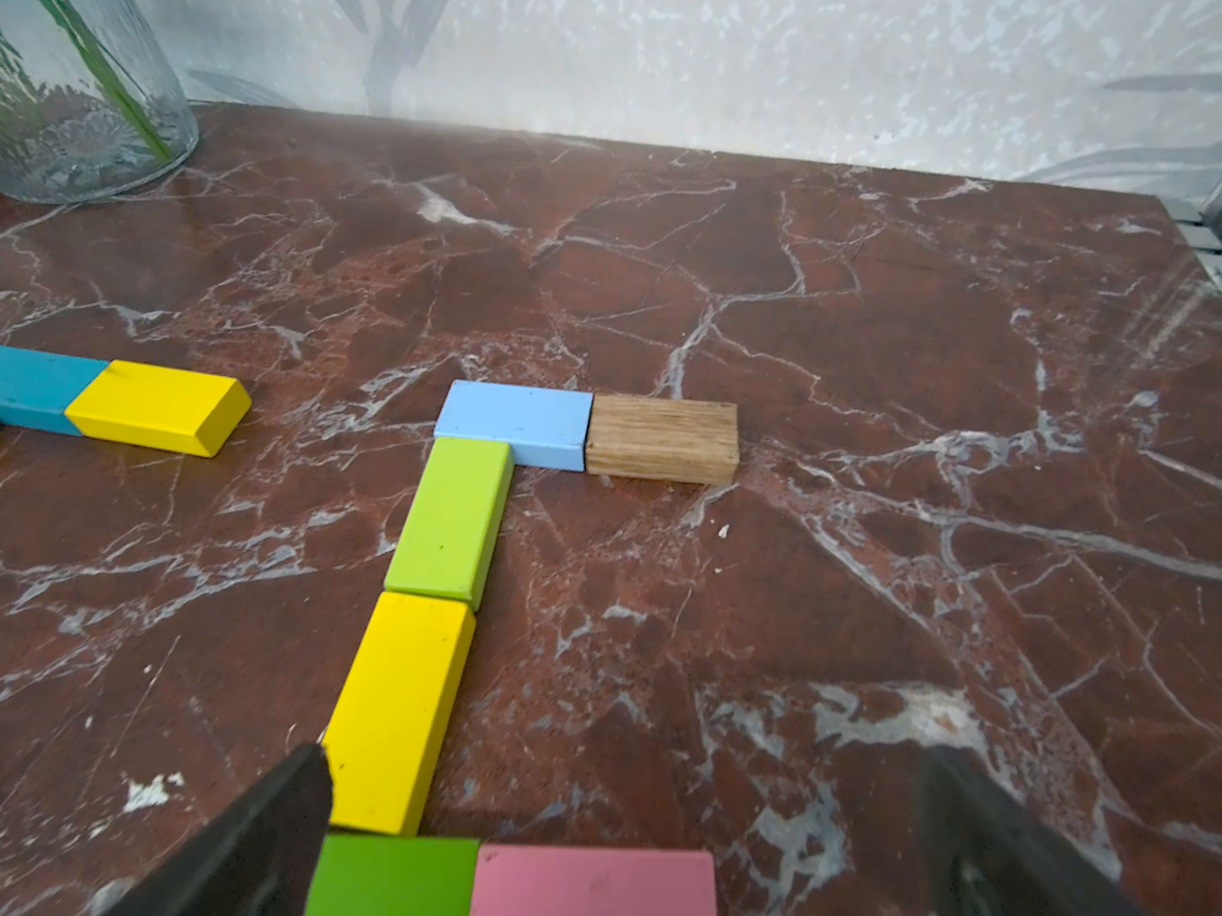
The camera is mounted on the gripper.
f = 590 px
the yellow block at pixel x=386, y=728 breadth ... 1.3 inches
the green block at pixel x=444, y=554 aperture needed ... 1.3 inches
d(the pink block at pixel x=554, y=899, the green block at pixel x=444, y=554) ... 3.9 inches
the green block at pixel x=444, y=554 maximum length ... 2.3 inches
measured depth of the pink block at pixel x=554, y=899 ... 5.8 inches
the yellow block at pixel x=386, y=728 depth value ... 6.6 inches
